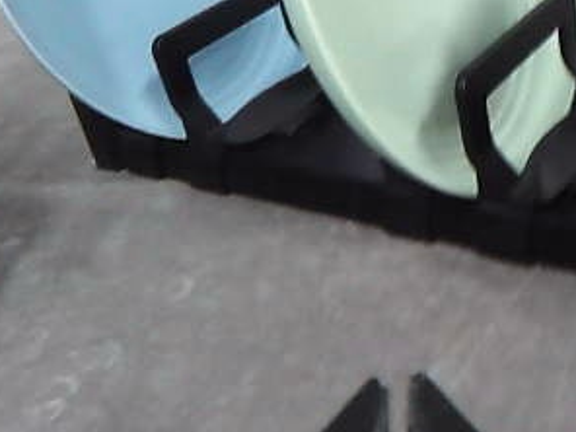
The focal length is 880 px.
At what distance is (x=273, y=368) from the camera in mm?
325

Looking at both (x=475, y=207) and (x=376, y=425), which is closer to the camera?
(x=376, y=425)

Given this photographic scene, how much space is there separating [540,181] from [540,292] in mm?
48

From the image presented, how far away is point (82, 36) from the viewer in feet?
1.44

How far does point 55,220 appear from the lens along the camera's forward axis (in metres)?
0.46

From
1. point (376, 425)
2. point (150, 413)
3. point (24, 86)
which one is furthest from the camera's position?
point (24, 86)

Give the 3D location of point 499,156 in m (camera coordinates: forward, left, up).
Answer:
(0.344, -0.084, 0.024)

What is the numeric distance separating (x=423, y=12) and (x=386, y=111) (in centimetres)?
5.7

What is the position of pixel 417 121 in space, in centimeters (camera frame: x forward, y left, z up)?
(36.4, -5.4, 4.0)

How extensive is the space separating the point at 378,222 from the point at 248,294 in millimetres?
66

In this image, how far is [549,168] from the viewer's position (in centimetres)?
35.6

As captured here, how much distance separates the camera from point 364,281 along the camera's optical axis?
0.36m

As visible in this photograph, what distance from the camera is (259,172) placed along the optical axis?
1.388 feet

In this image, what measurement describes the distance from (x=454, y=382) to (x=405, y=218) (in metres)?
0.09

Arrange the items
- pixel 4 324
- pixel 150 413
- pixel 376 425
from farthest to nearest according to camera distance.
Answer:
pixel 4 324 → pixel 150 413 → pixel 376 425

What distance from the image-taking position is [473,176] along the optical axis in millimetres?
353

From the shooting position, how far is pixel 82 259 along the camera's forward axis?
0.42 meters

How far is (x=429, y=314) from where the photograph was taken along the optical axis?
1.087 ft

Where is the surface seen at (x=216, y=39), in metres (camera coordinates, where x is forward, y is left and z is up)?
(0.449, 0.035, 0.089)

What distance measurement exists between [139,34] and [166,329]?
176 mm

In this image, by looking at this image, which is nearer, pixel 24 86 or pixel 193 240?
pixel 193 240

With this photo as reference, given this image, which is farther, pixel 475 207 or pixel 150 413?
pixel 475 207

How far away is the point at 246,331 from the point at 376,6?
140 millimetres
